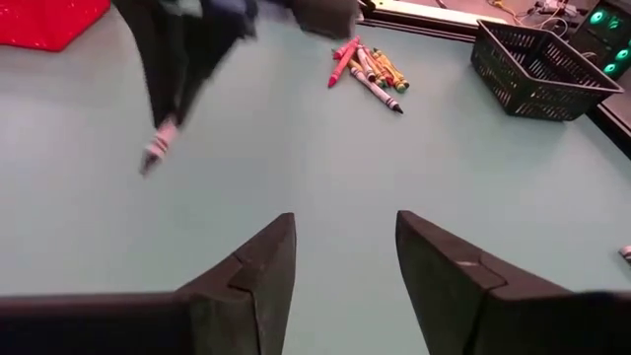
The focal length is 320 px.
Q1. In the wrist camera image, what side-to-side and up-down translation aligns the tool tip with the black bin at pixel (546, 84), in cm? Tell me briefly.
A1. Adjust 23.1 centimeters right and 3.0 centimeters up.

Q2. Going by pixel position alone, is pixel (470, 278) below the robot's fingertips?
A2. Yes.

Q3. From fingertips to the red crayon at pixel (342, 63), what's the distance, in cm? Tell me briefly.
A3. Around 31.5 centimeters, I'd say.

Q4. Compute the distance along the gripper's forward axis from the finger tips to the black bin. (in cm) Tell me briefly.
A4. About 25.2 centimeters.

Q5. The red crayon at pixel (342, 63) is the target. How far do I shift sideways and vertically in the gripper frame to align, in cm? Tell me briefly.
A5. Shift 2.1 centimeters right and 4.8 centimeters up.

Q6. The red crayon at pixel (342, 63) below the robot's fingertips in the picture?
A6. No.

